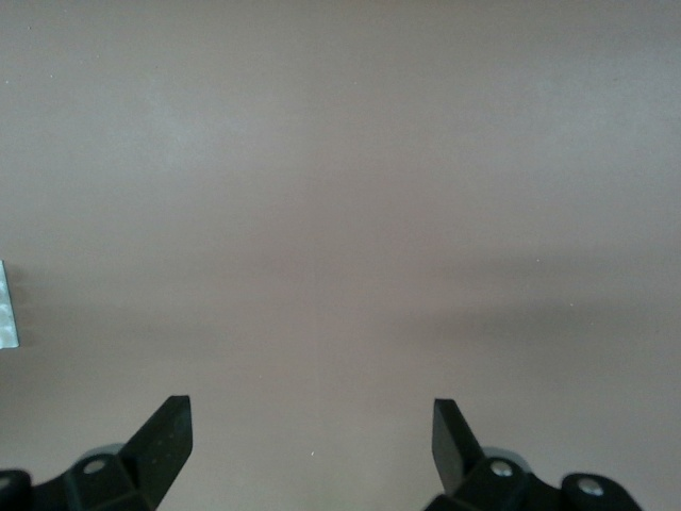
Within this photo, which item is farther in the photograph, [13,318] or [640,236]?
[13,318]

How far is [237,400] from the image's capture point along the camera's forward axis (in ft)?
1.969

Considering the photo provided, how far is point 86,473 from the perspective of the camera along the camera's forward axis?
4.04 inches

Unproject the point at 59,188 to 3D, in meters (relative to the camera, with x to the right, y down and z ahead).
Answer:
(-0.383, -0.092, 0.549)

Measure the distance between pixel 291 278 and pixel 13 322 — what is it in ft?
1.338

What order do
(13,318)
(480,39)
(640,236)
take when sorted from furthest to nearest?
(13,318), (640,236), (480,39)

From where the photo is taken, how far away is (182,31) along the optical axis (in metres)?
0.507

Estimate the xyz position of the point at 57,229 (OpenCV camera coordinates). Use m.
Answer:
(-0.392, -0.038, 0.560)

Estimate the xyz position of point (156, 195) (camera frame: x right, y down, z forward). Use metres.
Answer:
(-0.248, -0.082, 0.547)

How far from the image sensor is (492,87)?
0.509 m

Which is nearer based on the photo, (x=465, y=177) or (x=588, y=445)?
(x=465, y=177)

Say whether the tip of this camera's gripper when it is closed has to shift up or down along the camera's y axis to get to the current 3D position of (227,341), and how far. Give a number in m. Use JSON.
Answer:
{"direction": "down", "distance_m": 0.059}

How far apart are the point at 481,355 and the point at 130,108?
0.574 m

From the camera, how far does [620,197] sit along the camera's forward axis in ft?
1.736

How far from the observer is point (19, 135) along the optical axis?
1.762ft

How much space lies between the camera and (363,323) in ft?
1.875

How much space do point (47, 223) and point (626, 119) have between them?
772mm

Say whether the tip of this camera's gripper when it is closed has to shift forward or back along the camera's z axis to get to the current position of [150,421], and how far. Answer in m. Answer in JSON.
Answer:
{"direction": "back", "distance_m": 0.034}

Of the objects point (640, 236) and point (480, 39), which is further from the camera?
point (640, 236)

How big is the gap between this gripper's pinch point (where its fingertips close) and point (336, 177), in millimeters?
406

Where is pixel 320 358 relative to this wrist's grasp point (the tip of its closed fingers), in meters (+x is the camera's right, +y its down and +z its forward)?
(-0.021, 0.083, 0.420)

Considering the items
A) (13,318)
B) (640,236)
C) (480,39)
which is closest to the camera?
(480,39)

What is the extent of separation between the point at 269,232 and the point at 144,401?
1.051ft

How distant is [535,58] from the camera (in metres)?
0.501

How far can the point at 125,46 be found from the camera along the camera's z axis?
1.681ft

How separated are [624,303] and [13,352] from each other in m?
0.869

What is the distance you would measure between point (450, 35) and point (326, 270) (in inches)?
13.11
